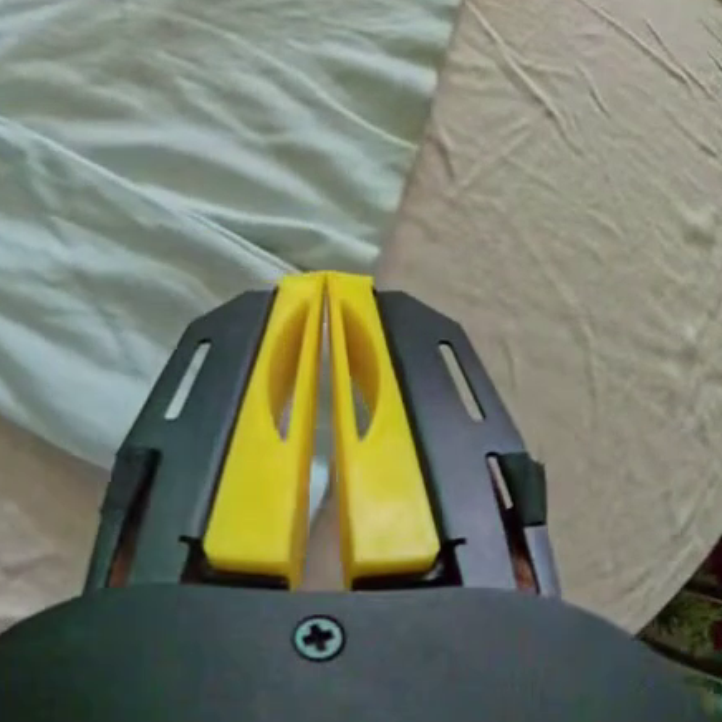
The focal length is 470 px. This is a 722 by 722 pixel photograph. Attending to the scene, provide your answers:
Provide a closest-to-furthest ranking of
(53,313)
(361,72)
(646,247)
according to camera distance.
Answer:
(53,313) < (361,72) < (646,247)

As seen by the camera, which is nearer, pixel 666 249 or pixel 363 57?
pixel 363 57

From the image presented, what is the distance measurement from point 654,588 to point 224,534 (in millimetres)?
302

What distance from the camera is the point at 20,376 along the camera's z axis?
0.532 ft

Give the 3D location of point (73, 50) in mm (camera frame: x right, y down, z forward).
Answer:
(-143, -151, 169)

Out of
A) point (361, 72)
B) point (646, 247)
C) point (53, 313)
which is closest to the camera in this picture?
point (53, 313)

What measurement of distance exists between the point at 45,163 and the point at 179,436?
175 mm

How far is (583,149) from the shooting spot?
256 mm

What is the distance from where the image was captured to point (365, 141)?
0.210m

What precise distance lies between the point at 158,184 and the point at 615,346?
254 millimetres

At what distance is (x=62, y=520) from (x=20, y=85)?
0.207m

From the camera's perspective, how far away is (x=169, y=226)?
0.181 meters

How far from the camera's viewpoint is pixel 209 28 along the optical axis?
0.189 meters

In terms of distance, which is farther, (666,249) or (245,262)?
(666,249)

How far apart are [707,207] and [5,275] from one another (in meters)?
0.446

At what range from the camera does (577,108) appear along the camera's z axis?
0.259 metres

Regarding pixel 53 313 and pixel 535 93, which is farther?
pixel 535 93

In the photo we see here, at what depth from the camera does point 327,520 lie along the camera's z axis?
0.203 metres

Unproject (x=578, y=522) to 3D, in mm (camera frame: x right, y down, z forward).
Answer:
(117, 89, 233)

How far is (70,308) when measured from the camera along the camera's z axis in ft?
0.553

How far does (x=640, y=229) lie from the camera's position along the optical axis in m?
0.263

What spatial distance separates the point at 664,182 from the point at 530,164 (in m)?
0.125

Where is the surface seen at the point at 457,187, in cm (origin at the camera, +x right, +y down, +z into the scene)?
(5.1, -8.7, 22.7)
